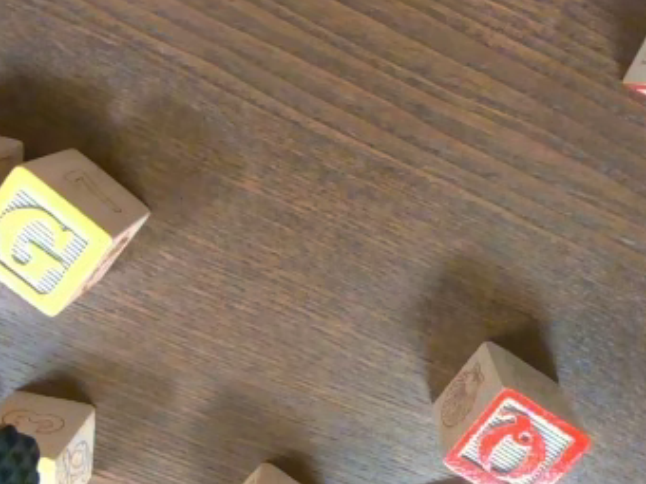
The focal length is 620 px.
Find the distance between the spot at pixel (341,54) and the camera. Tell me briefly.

Estimated at 17.3 centimeters.

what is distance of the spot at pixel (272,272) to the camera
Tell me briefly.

Depth: 19.3 centimeters.

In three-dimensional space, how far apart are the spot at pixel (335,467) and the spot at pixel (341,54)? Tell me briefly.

Approximately 13.6 centimeters.

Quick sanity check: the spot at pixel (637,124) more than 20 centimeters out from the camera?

no

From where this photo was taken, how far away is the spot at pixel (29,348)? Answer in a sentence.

I'd say 20.7 centimeters.

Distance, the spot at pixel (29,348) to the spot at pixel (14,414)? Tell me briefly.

Straight line: 2.1 centimeters.

